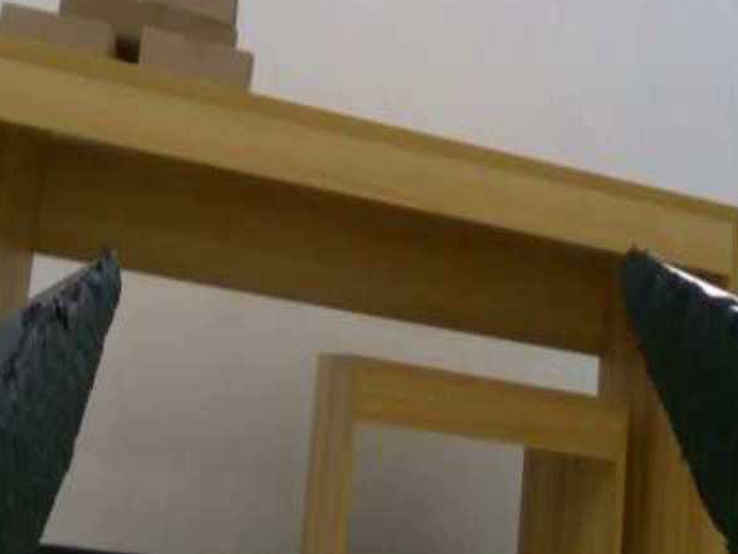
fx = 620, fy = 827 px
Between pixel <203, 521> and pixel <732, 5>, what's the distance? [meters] 1.950 meters
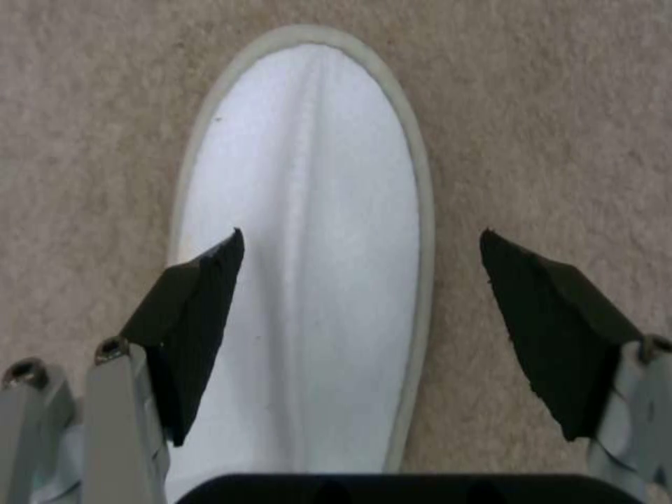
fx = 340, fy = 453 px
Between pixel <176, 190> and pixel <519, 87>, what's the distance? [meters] 0.151 meters
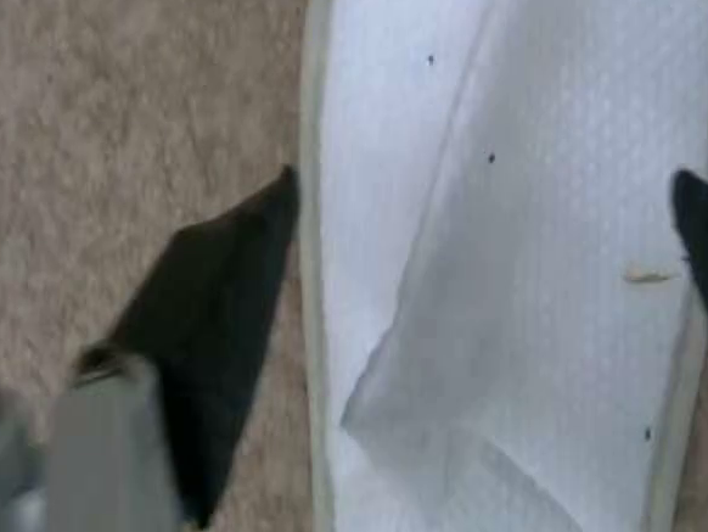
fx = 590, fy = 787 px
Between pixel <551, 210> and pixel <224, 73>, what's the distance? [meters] 0.099 meters
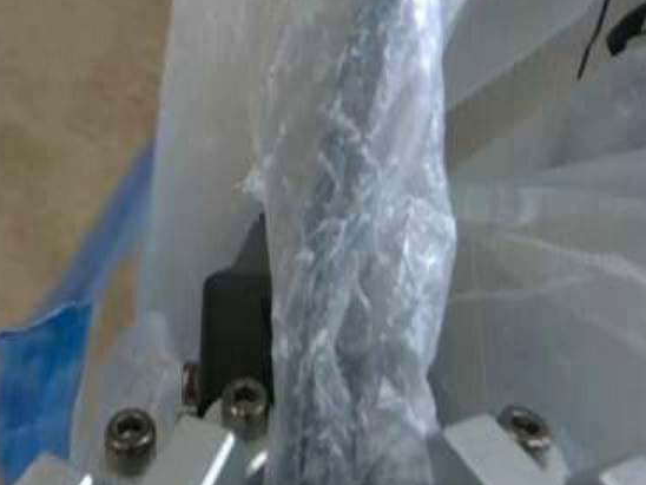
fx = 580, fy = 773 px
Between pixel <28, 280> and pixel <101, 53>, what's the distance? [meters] 0.175 meters
